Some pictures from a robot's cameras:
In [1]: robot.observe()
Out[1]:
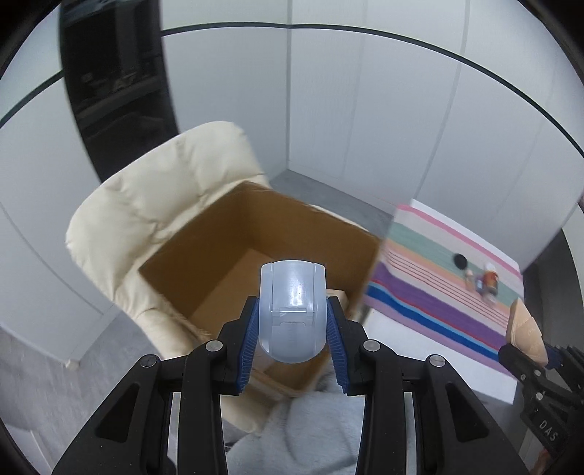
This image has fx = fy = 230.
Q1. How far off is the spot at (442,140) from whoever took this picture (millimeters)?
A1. 819 mm

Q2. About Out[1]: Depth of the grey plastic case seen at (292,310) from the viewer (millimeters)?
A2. 116 mm

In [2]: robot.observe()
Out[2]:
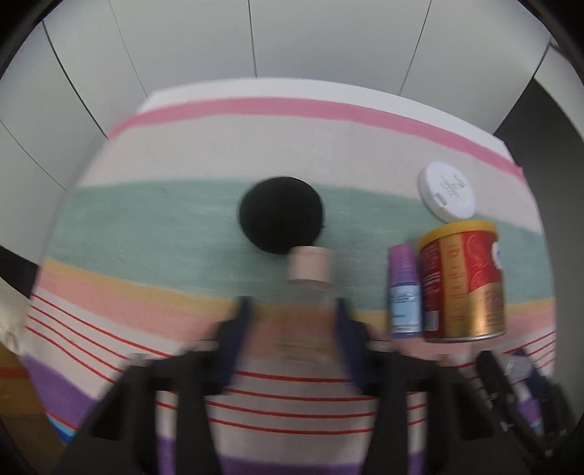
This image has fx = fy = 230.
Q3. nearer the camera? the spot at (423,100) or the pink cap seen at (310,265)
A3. The pink cap seen at (310,265)

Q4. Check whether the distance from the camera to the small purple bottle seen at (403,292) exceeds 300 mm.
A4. No

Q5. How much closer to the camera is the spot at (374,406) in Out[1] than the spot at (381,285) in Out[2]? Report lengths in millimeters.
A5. 85 mm

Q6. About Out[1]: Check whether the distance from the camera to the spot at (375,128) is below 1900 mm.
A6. Yes

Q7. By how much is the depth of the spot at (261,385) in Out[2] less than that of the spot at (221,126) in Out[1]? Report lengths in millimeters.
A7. 393 mm

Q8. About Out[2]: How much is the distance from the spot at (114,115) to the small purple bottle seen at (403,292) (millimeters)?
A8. 1271 mm

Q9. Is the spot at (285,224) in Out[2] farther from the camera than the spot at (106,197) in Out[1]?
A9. No

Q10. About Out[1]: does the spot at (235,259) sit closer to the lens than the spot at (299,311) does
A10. No

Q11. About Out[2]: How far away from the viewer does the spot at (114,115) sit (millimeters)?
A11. 717 mm

